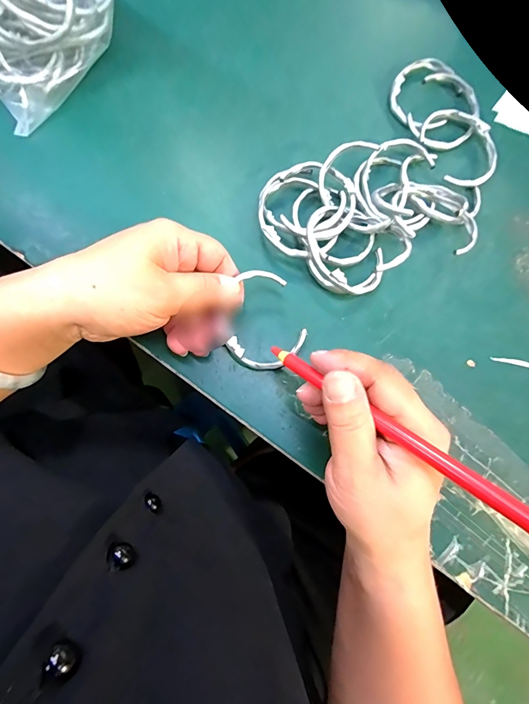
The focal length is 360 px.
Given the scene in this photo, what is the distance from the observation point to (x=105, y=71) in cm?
29.8

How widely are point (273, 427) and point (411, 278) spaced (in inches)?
5.93

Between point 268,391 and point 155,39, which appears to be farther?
point 155,39

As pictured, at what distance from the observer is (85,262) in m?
0.193

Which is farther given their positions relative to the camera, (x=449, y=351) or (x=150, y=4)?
(x=150, y=4)

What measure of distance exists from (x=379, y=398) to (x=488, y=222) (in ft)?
0.646

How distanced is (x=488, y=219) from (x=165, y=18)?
321 millimetres

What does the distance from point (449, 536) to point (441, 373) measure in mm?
107

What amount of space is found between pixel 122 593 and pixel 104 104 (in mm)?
342

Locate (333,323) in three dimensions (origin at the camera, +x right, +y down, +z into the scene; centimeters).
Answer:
(5.0, -2.1, 26.4)

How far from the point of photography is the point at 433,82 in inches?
11.79

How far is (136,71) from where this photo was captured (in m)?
0.299

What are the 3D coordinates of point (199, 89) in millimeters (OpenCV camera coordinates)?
(-54, -219, 301)

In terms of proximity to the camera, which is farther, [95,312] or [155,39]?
[155,39]

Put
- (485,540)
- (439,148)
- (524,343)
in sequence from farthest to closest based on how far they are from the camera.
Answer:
(439,148) → (524,343) → (485,540)

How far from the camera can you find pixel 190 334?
0.238 meters

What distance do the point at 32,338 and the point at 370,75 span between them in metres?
0.337

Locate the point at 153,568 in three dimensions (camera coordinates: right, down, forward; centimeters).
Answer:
(-5.2, 10.0, 16.7)

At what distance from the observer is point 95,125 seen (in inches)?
11.50

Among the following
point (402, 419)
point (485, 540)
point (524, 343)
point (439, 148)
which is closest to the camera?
point (402, 419)

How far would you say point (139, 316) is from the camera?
19.6 centimetres

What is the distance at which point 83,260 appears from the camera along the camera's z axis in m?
0.194

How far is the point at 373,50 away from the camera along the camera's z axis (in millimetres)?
318
